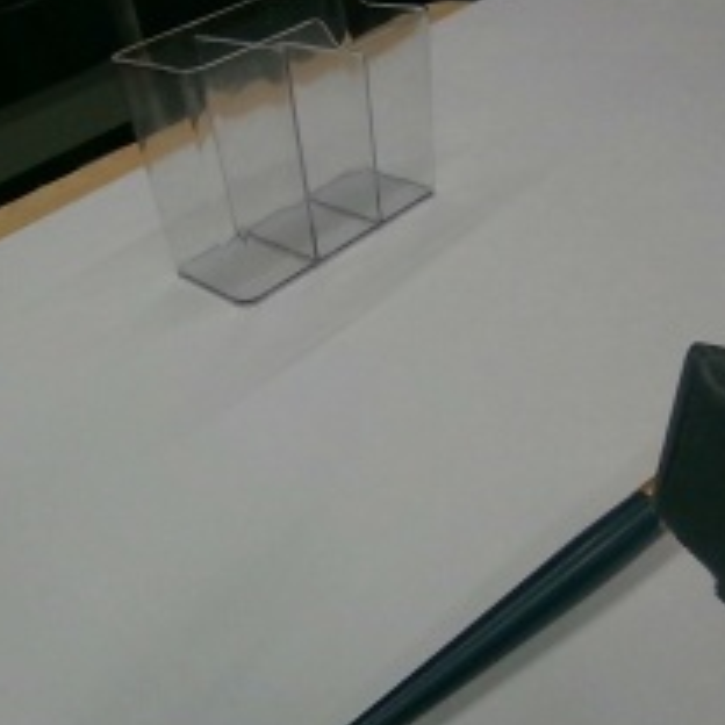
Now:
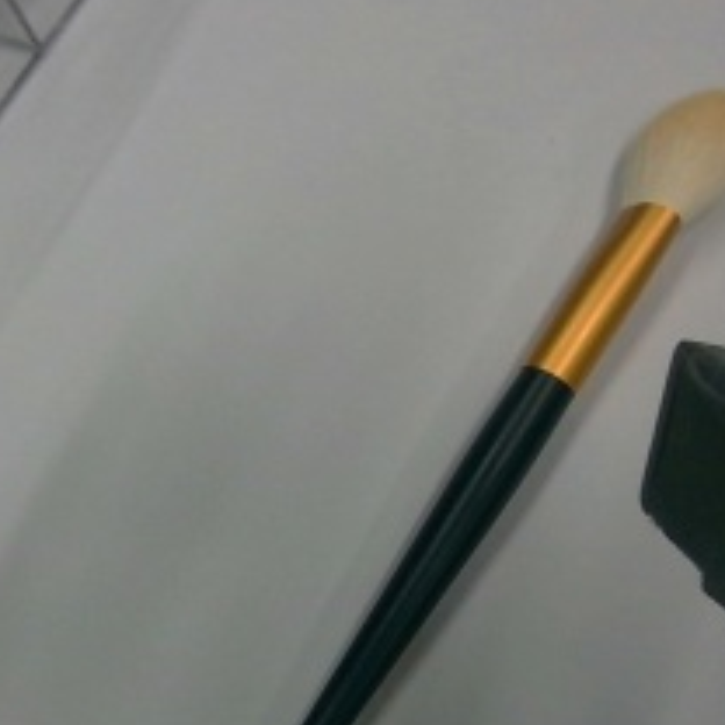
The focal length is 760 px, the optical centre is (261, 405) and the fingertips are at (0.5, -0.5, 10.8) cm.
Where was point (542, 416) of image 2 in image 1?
[640, 524]
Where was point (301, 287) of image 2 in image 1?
[464, 425]
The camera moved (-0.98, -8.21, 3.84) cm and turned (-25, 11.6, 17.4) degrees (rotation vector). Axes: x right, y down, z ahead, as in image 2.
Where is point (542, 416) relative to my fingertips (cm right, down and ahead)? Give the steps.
Same point in image 1: (640, 524)
Lens distortion: small
Corrected for the turn = (640, 524) rotated by (25, -11.6, -17.4) degrees = (446, 97)
Disparity in y = 97 - 416 = -319 px
Pixels from centre = 97 - 405 = -308 px
Depth = (focal length * move down - pixels from centre * move ahead) / disparity = (760 * (-8.21) - (-308) * 3.84) / (-319) = (-6239.6 - (-1182.72)) / (-319) = -5056.88 / (-319) = 15.9 cm
Right of the camera = (x - centre x) * depth / focal length = (542 - 261) * 15.9 / 760 = 5.9 cm
Down from the camera = (y - centre y) * depth / focal length = (416 - 405) * 15.9 / 760 = 0.2 cm
Offset = (right, down, depth) - fingertips = (5.9, 0.2, 15.9) - (0.5, -0.5, 10.8) = (5.4, 0.7, 5.1) cm
Between the fingers? no
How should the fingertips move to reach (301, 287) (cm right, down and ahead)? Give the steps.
Same point in image 1: (464, 425)
Lens distortion: small
Corrected for the turn = (464, 425) rotated by (25, -11.6, -17.4) degrees = (261, 39)
Disparity in y = 39 - 287 = -248 px
Pixels from centre = 39 - 405 = -366 px
Depth = (focal length * move down - pixels from centre * move ahead) / disparity = (760 * (-8.21) - (-366) * 3.84) / (-248) = (-6239.6 - (-1405.44)) / (-248) = -4834.16 / (-248) = 19.5 cm
Right of the camera = (x - centre x) * depth / focal length = (301 - 261) * 19.5 / 760 = 1.0 cm
Down from the camera = (y - centre y) * depth / focal length = (287 - 405) * 19.5 / 760 = -3.0 cm
Offset = (right, down, depth) - fingertips = (1.0, -3.0, 19.5) - (0.5, -0.5, 10.8) = (0.5, -2.5, 8.7) cm
Between the fingers? no
